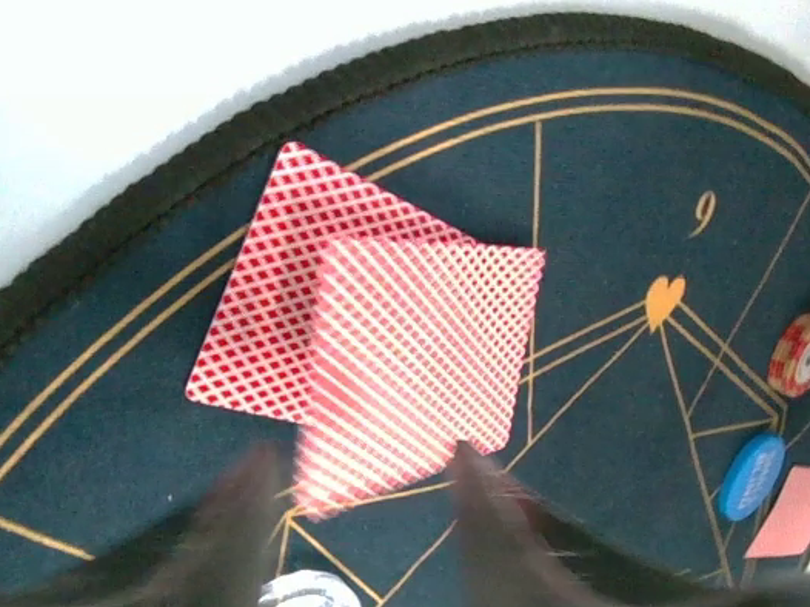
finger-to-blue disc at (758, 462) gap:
281mm
